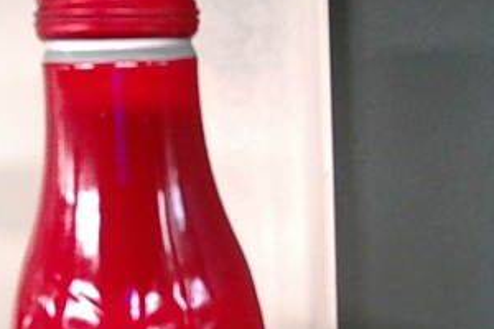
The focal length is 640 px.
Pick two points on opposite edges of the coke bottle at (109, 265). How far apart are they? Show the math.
Physical span ≈ 3.8 cm
Endpoints: (25, 265), (247, 265)
Apparent span = 247 − 25 = 222 px
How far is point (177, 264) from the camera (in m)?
0.10
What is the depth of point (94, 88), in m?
0.10
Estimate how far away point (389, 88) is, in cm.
23.2
